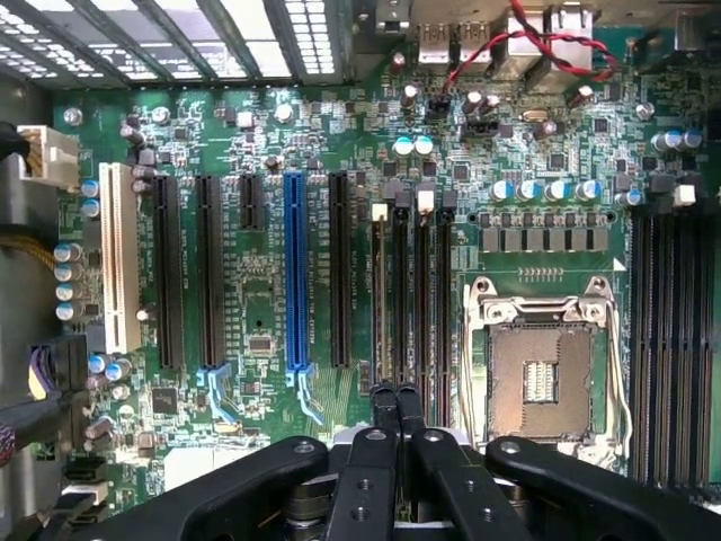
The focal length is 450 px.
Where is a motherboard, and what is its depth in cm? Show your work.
Location: (276, 253)
Opposite edges: (58, 295), (632, 250)
Size in the image = sqrt((632 - 58)**2 + (295 - 250)**2) = 576 px
Real size ~ 27.1 cm
Depth = focal length * real size / size in the image = 450 * 27.1 / 576 = 21.2 cm
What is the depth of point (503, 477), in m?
0.099
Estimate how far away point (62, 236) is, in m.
0.211
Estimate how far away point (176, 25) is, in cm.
15.5
